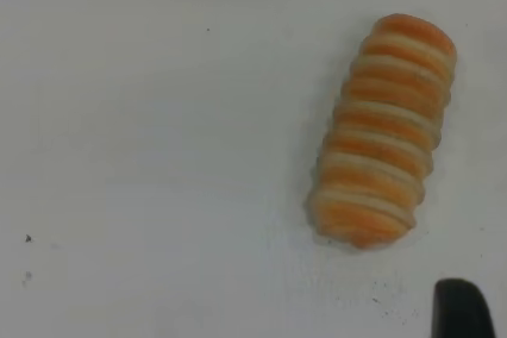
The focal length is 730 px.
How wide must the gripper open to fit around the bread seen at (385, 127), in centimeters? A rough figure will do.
6
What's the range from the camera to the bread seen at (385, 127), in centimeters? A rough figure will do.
41
